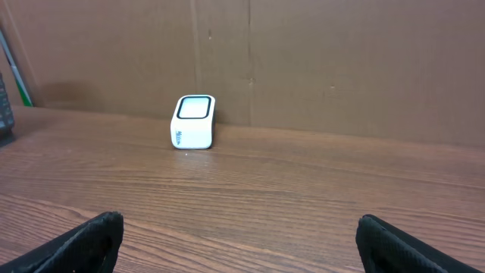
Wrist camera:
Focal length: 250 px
Question: To grasp the small white box, what opening width is needed?
Answer: approx. 3.7 inches

